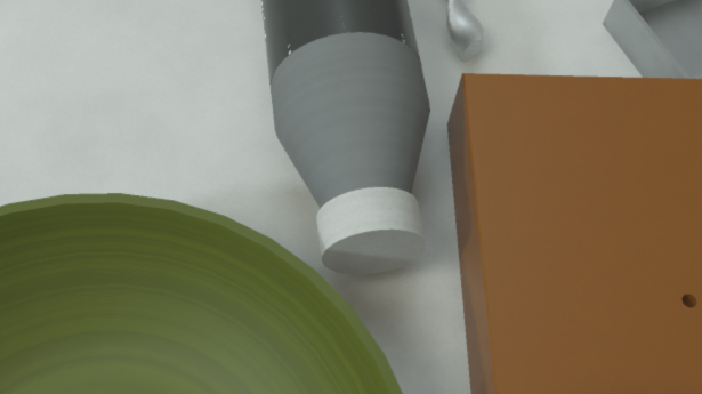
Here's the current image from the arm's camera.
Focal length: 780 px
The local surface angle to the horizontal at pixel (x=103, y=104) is 0 deg.
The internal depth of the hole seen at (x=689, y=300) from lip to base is 0.5 cm.
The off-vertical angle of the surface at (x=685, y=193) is 90 deg.
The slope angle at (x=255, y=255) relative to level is 59 deg.
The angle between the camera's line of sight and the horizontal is 61 deg.
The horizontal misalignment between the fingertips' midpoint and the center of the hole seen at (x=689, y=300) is 10.4 cm.
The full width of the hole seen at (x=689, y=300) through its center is 0.4 cm.
